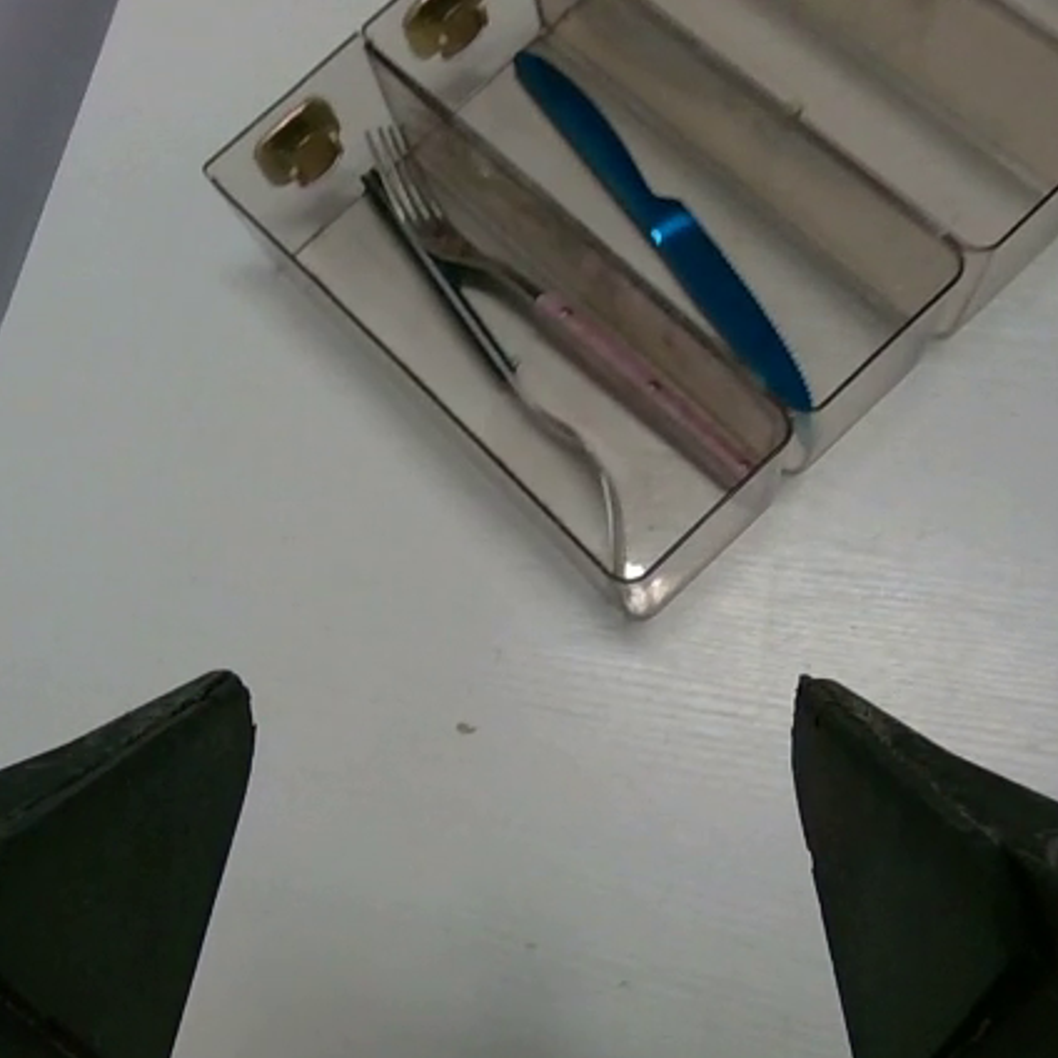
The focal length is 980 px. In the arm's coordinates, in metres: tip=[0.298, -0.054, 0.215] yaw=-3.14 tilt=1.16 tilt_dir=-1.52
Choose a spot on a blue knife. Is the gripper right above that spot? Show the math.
Blue knife: pixel (662, 228)
Spot straight below the gripper: (602, 793)
Offset right in the image ≈ 0.026 m
Offset up in the image ≈ 0.221 m
Image right, in the arm's axes = (cos(yaw), sin(yaw)) = (cos(-3.14), sin(-3.14)) = (-1.000, -0.002)
Image up, in the arm's axes = (-sin(yaw), cos(yaw)) = (0.002, -1.000)
Move = offset right × image right + offset up × image up = 0.026 × (-1.000, -0.002) + 0.221 × (0.002, -1.000) = (-0.026, -0.221) m
New position = tip + move = (0.298, -0.054) + (-0.026, -0.221) = (0.272, -0.275) m
Distance to move = √((-0.026)² + (-0.221)²) = 0.223 m
Lined up (within 0.02 m)? 0.223 ≥ 0.02, so no
